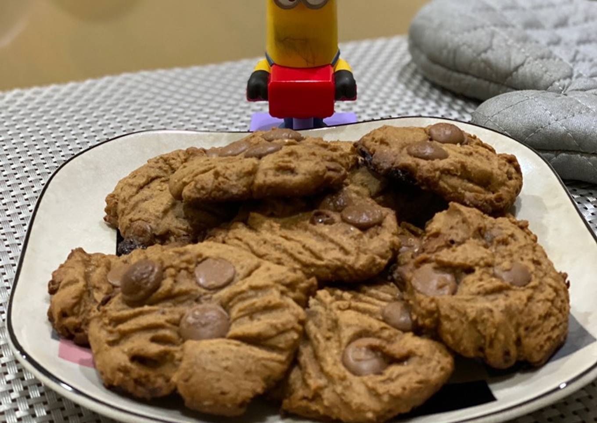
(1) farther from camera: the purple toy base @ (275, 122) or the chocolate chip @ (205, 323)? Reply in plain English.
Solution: I'd go with the purple toy base.
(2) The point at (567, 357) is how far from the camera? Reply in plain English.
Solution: Close to 26.7 cm.
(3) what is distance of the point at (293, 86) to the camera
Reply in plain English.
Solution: Depth: 36.7 cm.
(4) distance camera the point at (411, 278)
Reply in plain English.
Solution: 27.4 cm or so.
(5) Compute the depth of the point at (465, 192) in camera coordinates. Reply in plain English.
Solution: Approximately 30.4 cm.
